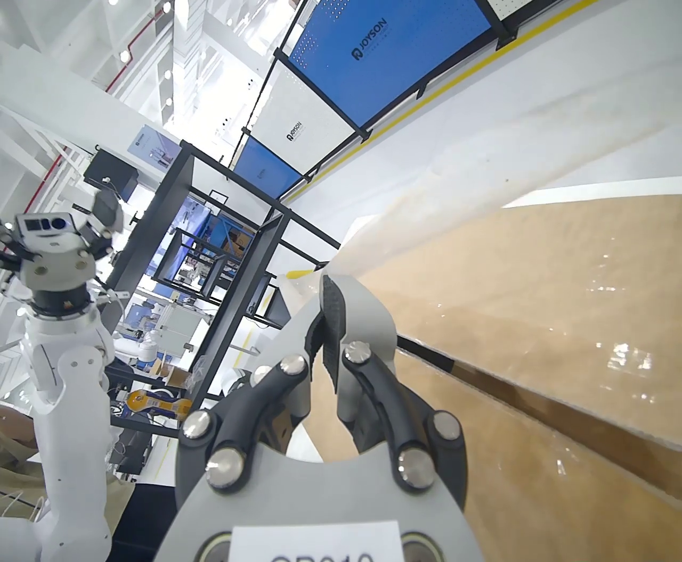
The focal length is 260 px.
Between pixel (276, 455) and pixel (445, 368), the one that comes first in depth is pixel (276, 455).
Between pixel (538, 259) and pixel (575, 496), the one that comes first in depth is pixel (575, 496).
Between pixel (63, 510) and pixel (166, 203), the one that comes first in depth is pixel (63, 510).
